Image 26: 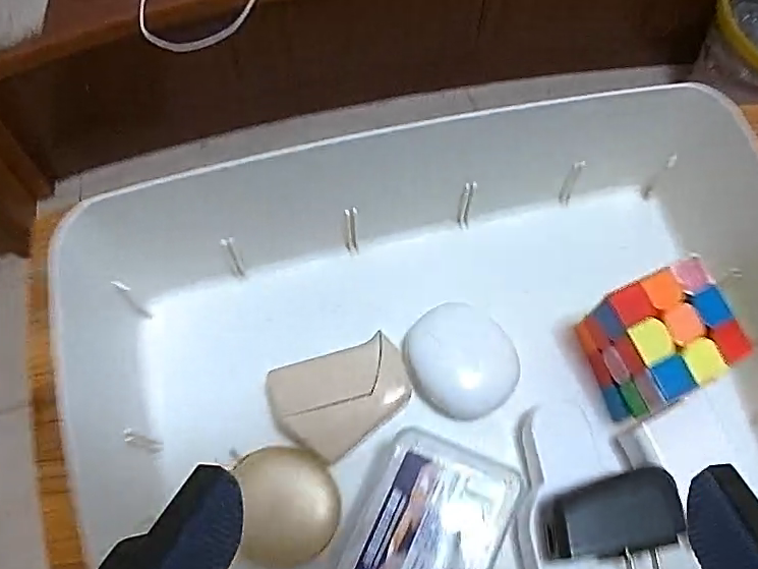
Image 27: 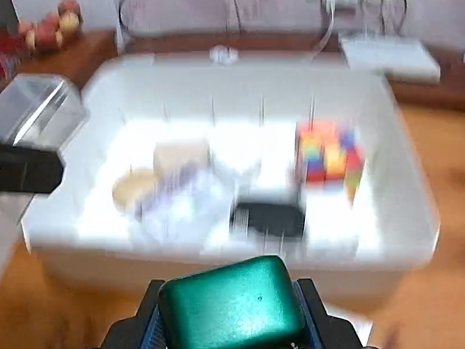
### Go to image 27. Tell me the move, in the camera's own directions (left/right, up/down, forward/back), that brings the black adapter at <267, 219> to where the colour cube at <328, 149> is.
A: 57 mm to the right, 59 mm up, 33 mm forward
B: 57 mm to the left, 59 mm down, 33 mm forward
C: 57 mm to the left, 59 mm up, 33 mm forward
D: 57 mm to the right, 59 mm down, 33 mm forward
A: 57 mm to the right, 59 mm up, 33 mm forward

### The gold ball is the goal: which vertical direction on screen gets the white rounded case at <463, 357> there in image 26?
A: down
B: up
A: down

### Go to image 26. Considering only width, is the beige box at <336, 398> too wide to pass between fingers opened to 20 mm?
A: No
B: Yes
B: Yes

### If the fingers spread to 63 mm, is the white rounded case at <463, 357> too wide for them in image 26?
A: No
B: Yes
A: No

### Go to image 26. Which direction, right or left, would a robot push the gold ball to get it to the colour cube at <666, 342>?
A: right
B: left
A: right

